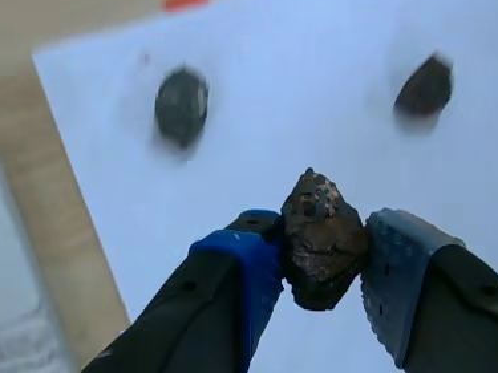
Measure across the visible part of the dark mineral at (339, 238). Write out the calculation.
Real span: about 2.3 cm
Edges: (284, 240), (370, 238)
Span in the image = sqrt((370 - 284)^2 + (240 - 238)^2) = 86 px
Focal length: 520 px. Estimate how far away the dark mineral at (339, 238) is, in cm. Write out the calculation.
Depth = focal length * real span / span in the image = 520 * 2.3 / 86 = 13.9 cm
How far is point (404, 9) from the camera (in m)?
0.24
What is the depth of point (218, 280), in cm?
10.5
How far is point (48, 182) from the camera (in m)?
0.19
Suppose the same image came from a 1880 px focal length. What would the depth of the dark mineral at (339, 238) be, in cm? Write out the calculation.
Depth = focal length * real span / span in the image = 1880 * 2.3 / 86 = 50.3 cm
